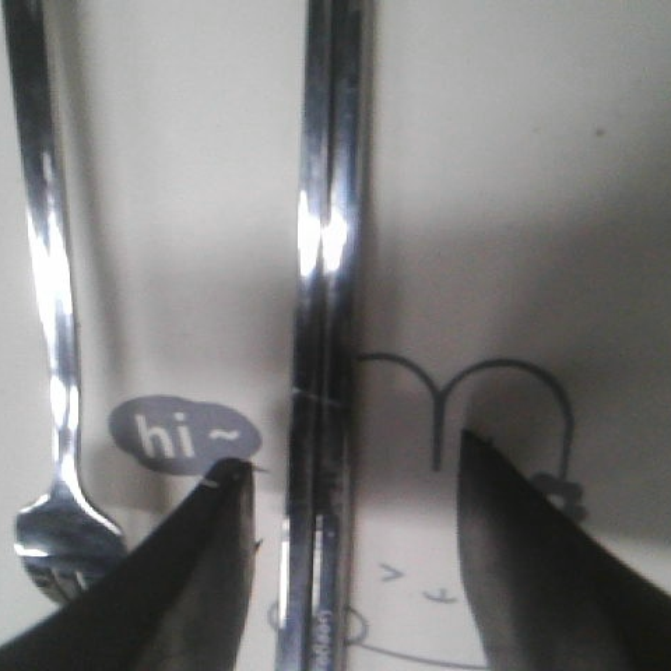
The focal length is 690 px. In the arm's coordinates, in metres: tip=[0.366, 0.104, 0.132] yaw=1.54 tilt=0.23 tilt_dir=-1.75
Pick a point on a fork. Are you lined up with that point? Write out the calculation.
Fork: pixel (69, 544)
Spot straight below the gripper: (380, 462)
Offset right in the picture ≈ -0.059 m
Offset up in the picture ≈ -0.016 m
Picture right, in the arm's axes = (cos(yaw), sin(yaw)) = (cos(1.54), sin(1.54)) = (0.031, 1.000)
Picture up, in the arm's axes = (-sin(yaw), cos(yaw)) = (-1.000, 0.031)
Move = offset right * picture right + offset up * picture up = -0.059 * (0.031, 1.000) + (-0.016) * (-1.000, 0.031) = (0.014, -0.059) m
Goal = tip + move = (0.366, 0.104) + (0.014, -0.059) = (0.380, 0.045) m
Length of the move = sqrt(0.014^2 + (-0.059)^2) = 0.061 m
Lined up (within 0.02 m)? 0.061 >= 0.02, so no
